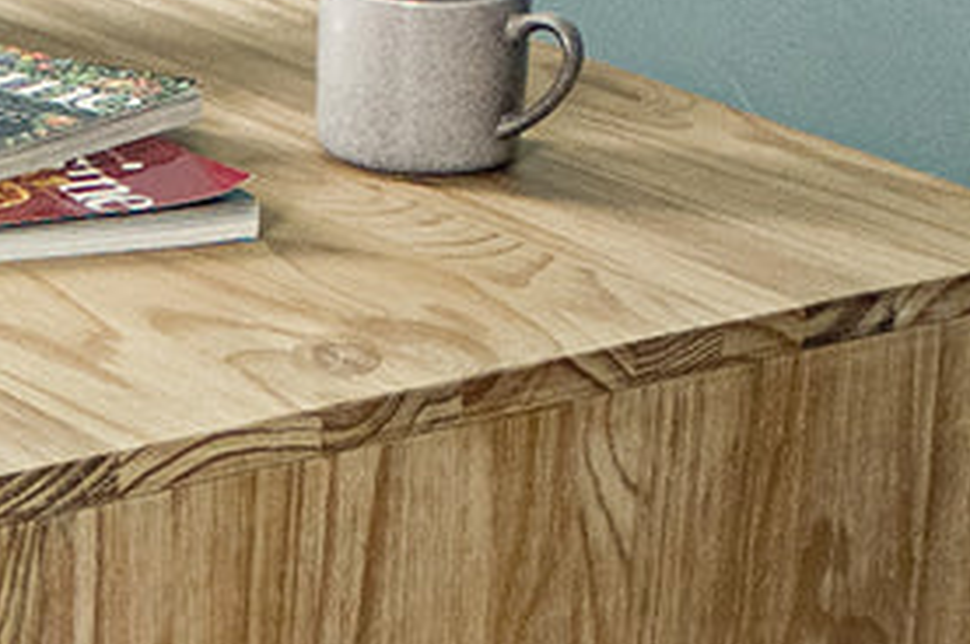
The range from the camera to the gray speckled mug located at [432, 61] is 2.23 m.
